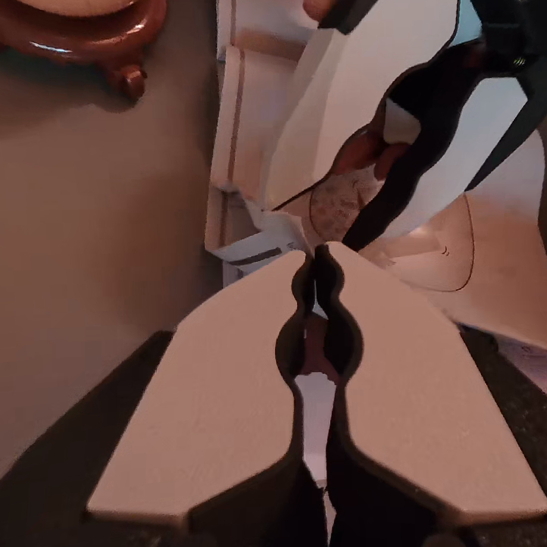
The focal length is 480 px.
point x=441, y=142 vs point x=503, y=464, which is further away It would be point x=441, y=142.
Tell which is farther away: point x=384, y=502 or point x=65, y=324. Point x=65, y=324 is farther.
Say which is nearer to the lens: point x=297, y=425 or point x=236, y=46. Point x=297, y=425 is nearer.
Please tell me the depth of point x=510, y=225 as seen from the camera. That's 9.8 in.
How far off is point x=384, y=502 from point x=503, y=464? I'd say 0.7 in.
